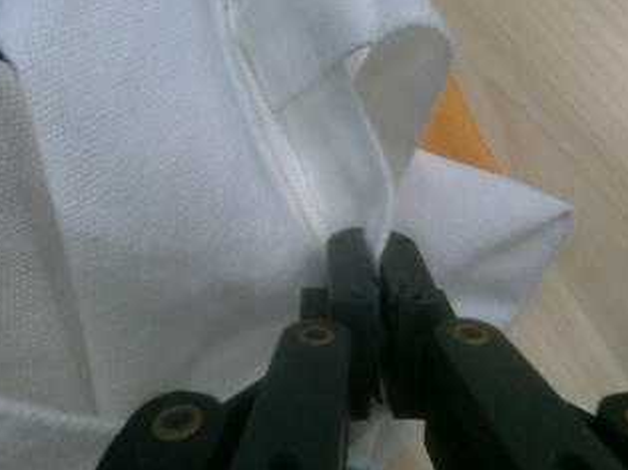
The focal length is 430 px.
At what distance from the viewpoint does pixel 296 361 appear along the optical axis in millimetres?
65

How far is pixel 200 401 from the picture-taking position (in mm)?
61

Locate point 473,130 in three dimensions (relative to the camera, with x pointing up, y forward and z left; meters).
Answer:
(0.033, 0.136, -0.051)

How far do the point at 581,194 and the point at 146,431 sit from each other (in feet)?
0.44

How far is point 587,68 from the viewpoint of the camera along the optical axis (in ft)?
0.47

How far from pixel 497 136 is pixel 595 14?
61mm

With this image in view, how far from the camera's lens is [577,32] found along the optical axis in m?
0.15

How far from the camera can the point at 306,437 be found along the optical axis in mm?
51

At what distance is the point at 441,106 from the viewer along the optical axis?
139mm

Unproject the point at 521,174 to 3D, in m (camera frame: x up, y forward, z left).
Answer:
(0.019, 0.133, -0.065)

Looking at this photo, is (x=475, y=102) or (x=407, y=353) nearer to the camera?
(x=407, y=353)

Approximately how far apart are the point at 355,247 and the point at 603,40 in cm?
12.4

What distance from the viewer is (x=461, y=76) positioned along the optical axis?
0.465 ft

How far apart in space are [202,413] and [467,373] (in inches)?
1.46

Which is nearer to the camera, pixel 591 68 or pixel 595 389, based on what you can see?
pixel 595 389

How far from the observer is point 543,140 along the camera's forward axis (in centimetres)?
13.6

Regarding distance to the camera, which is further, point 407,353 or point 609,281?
point 609,281
